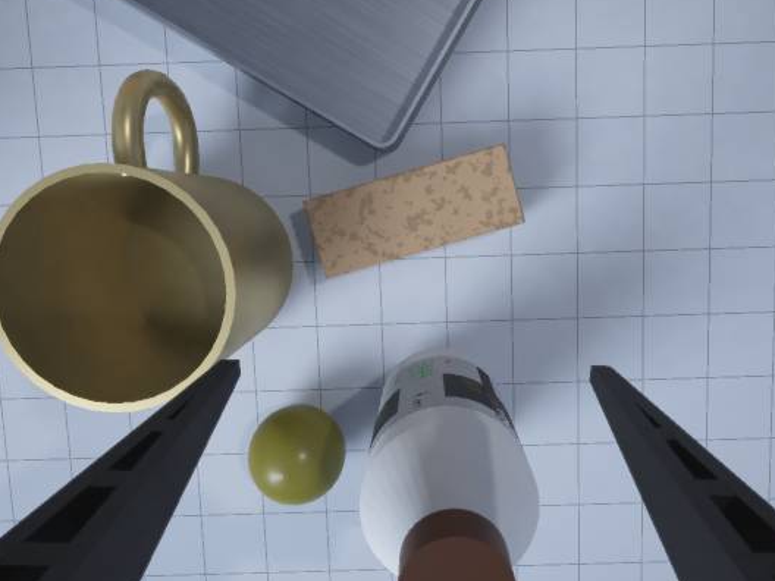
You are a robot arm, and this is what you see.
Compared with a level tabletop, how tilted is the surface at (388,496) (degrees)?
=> 58°.
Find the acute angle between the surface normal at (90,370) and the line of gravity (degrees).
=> 90°.
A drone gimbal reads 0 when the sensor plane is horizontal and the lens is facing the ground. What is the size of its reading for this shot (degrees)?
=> 9°.
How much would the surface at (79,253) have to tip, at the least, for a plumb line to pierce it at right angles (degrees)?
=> 90°.
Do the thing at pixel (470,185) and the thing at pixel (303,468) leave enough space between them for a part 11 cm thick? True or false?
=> False.
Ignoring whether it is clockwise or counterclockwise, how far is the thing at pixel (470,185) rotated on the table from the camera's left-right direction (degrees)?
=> 16°.
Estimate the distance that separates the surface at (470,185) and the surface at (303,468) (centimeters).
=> 14 cm.
